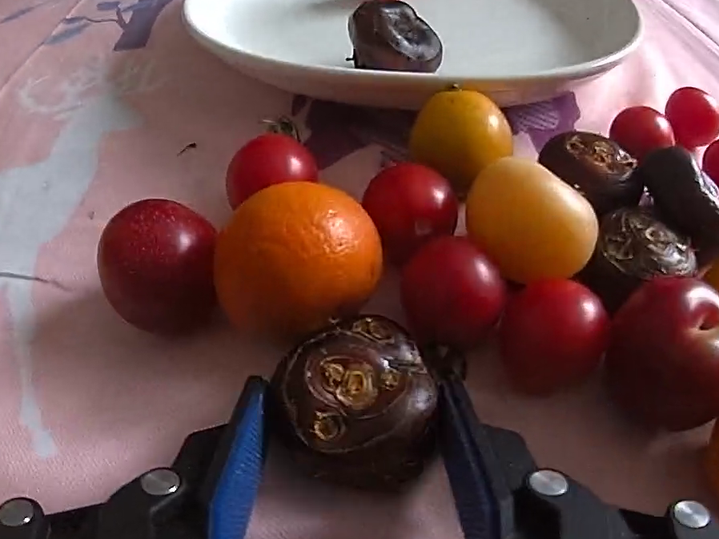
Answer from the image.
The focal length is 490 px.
<question>If you cropped rows off the bottom of the photo one at a time, which of the big orange near x=299, y=252 or the dark brown wrinkled fruit near x=352, y=390 would disappear first?
(A) the big orange
(B) the dark brown wrinkled fruit</question>
<answer>B</answer>
<question>Would the right arm have the shorter reach to the white plate near x=526, y=21, if arms stood at the photo's left and right edges?
(A) no
(B) yes</question>
<answer>B</answer>
